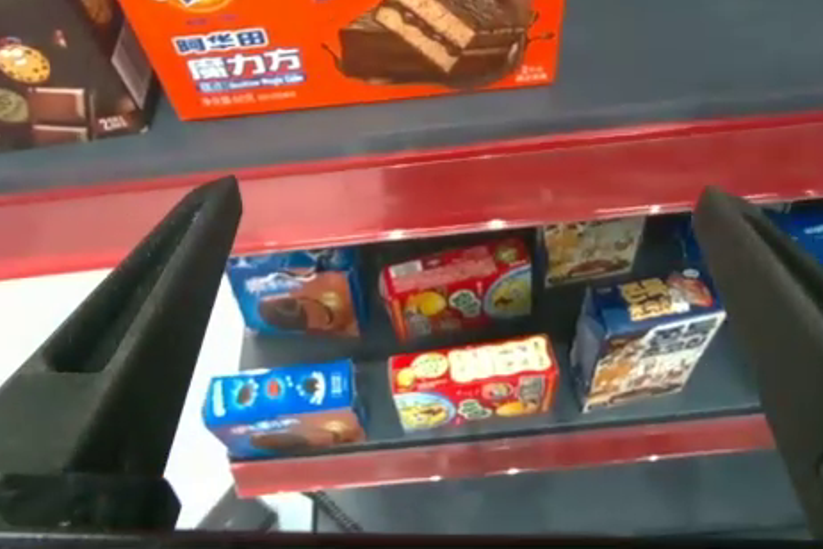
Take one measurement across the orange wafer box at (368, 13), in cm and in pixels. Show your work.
Real size ≈ 16.4 cm
Edge pixels: (127, 13), (562, 13)
Size in the image = 562 - 127 = 435 px
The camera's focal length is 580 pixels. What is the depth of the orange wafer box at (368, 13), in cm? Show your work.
Depth = focal length × real size / size in the image = 580 × 16.4 / 435 = 21.9 cm
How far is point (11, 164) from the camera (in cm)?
24.8
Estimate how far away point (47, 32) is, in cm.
21.2
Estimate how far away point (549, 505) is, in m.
0.89
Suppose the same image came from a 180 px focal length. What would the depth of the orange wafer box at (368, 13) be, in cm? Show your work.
Depth = focal length × real size / size in the image = 180 × 16.4 / 435 = 6.8 cm
